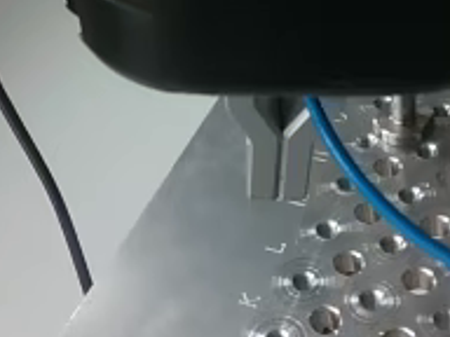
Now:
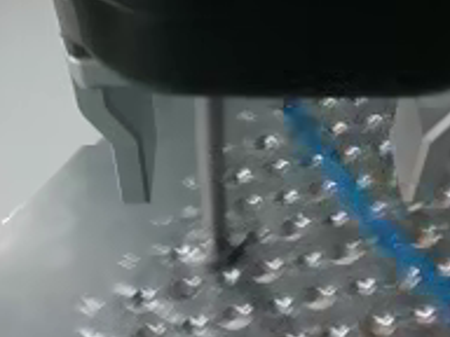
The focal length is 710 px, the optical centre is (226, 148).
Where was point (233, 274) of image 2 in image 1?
[428, 144]
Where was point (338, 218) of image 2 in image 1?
out of view
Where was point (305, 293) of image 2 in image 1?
out of view
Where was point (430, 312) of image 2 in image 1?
out of view
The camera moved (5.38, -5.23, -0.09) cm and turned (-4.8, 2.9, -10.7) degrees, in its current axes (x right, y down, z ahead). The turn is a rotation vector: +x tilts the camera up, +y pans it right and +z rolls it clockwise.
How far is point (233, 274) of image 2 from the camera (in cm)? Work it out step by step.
Match in image 1: (428, 144)
Lens distortion: small
Without the rotation = (428, 144) rotated by (4.8, -2.9, 10.7) degrees = (393, 119)
Disparity in x = 393 - 233 = 160 px
Pixels from centre = 393 - 226 = 167 px
Depth = (focal length · move right - pixels from centre · move ahead) / disparity = (710 · 5.38 - 167 · (-0.09)) / 160 = (3819.8 - (-15.03)) / 160 = 3834.83 / 160 = 24.0 cm
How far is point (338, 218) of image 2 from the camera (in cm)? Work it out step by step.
Match in image 1: out of view, so can't triangulate
Depth ≈ 25.1 cm
